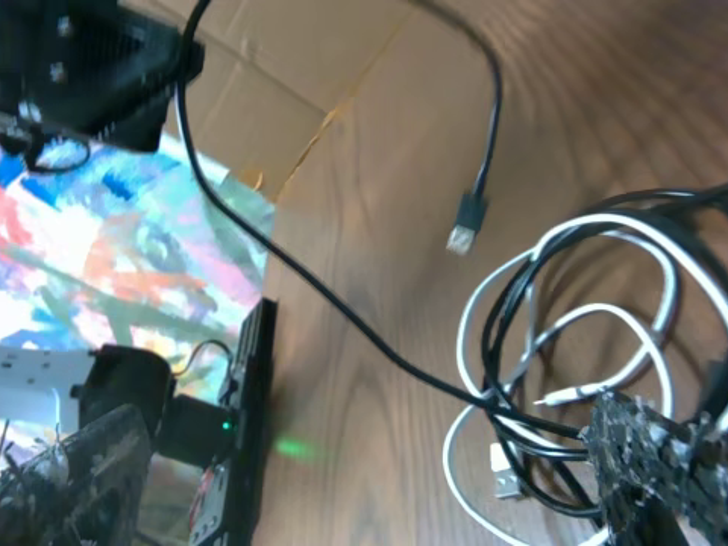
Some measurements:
**Can you tell if the surface at column 345, row 252 is closer to the camera than the surface at column 67, row 389? Reply YES or NO.**
NO

**Depth to the surface at column 716, row 172, please. Use centimeters. A rough figure will do.**
About 21 cm

**How far from the camera would you say the surface at column 240, row 243 is in centimeters? A rough figure will do.**
About 107 cm

